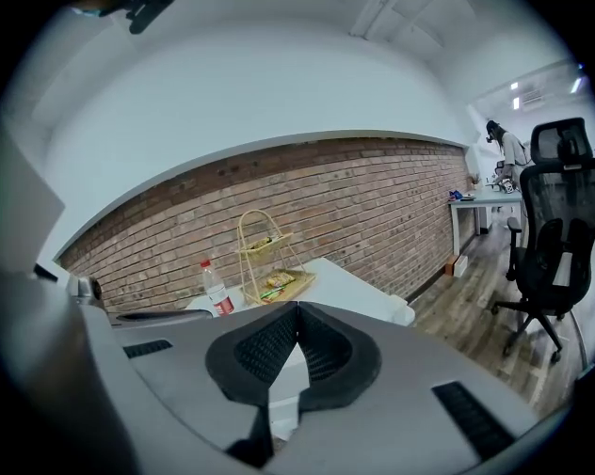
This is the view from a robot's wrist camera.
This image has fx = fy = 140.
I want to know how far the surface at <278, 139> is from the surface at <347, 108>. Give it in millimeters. 497 millimeters.
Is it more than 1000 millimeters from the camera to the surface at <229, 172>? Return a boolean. False
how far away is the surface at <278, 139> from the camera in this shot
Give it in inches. 24.8 inches.
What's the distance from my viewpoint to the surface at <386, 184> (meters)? 0.896 meters.
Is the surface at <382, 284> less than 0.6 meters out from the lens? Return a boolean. False
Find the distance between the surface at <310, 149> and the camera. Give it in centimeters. 76.9 centimeters.
